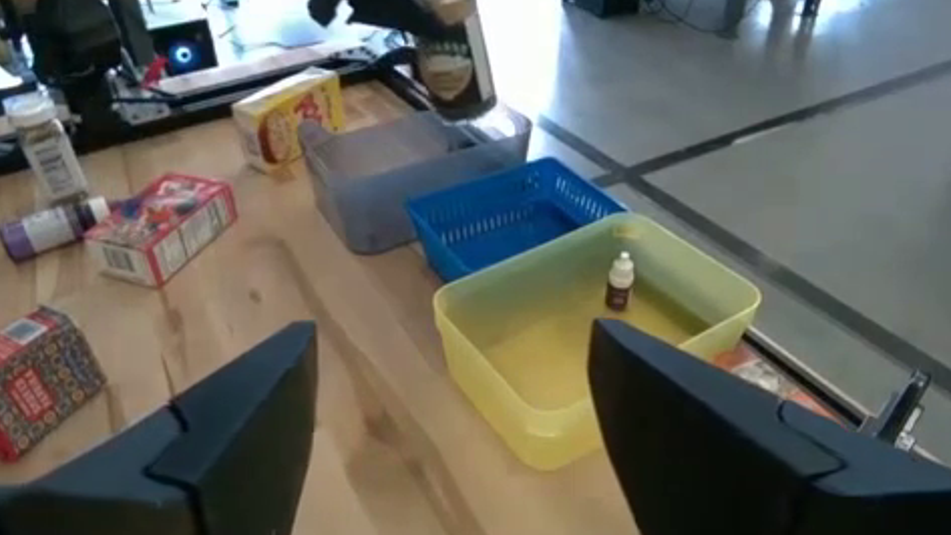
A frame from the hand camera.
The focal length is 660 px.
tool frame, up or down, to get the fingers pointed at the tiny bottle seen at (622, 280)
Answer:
Shift down.
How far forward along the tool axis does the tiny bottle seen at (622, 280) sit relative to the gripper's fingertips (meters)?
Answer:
Around 0.350 m to go.
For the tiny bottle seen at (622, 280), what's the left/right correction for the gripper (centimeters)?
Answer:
Best guess: 14.9 cm right.
